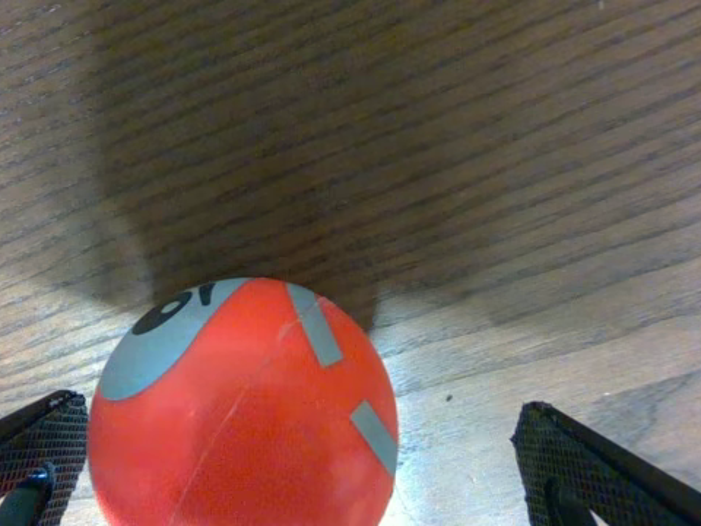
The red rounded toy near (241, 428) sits 1 in from the gripper's fingertips.
